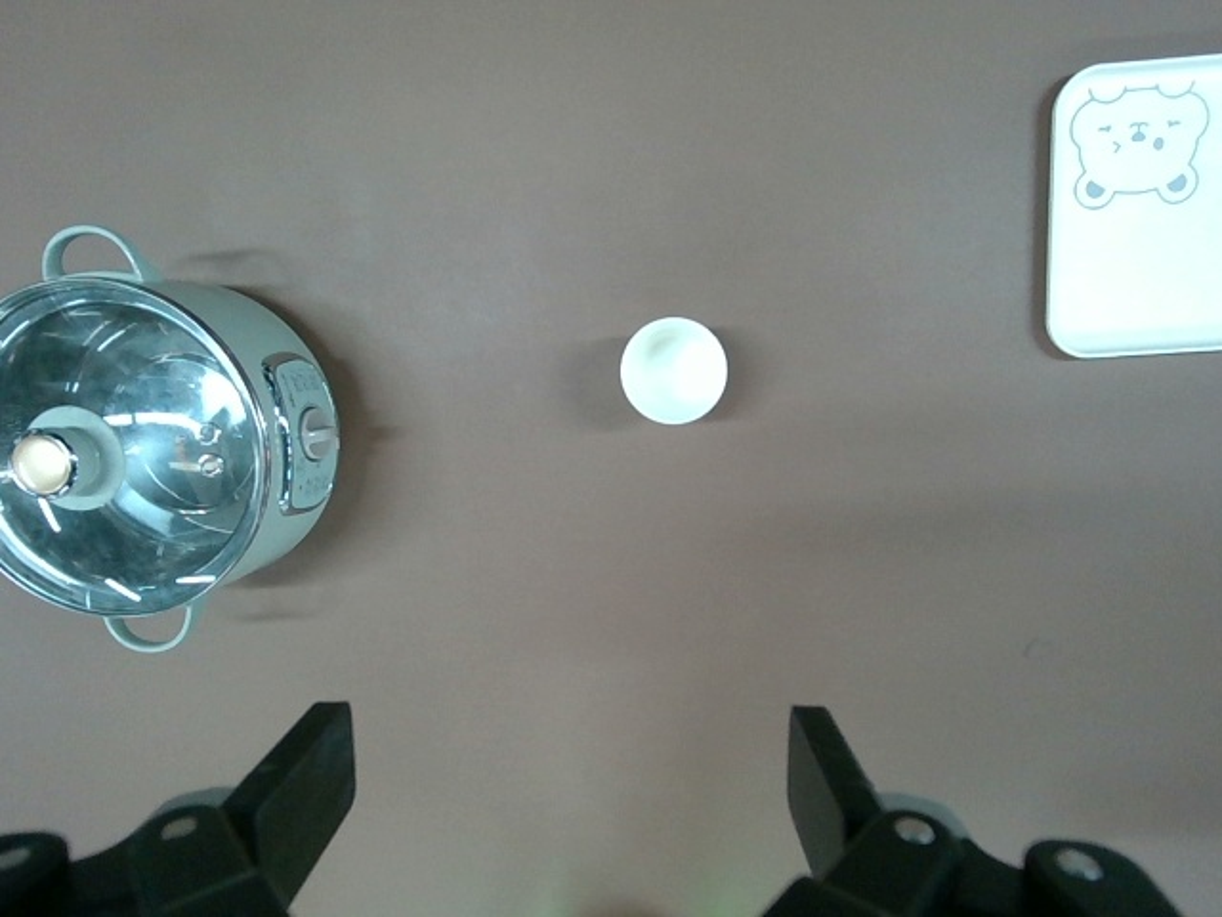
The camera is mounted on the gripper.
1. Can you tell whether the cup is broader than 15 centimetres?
No
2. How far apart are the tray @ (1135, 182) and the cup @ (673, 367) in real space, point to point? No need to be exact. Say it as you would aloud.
Thirty-nine centimetres
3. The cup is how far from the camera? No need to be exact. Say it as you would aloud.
Fifty-eight centimetres
